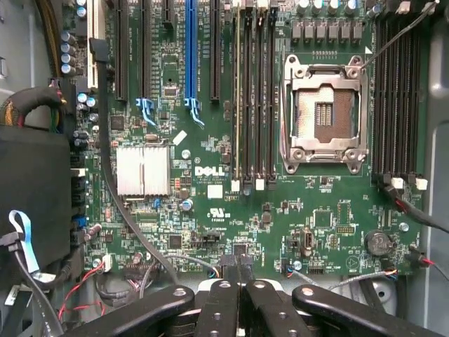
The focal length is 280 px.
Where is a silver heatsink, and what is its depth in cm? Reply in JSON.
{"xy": [142, 166], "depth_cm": 23.8}
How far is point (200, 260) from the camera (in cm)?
24.9
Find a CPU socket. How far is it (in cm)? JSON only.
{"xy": [323, 111], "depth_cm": 24.0}
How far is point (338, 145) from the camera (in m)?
0.238
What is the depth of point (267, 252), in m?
0.249
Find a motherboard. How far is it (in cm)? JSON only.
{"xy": [257, 138], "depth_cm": 24.1}
